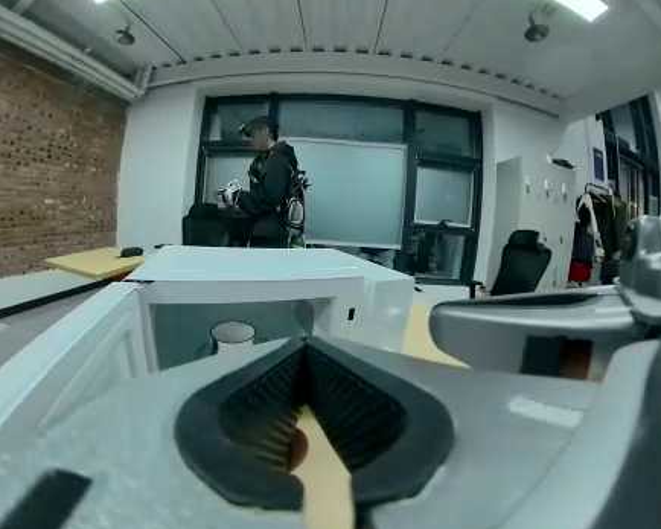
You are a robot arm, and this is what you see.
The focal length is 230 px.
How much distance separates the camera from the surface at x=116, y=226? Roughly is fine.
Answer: 2.5m
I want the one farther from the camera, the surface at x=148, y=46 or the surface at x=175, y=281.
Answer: the surface at x=148, y=46
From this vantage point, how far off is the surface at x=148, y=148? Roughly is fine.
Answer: 2.2m
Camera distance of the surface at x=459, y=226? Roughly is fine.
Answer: 2.6m
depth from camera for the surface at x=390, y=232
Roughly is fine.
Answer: 2.7m
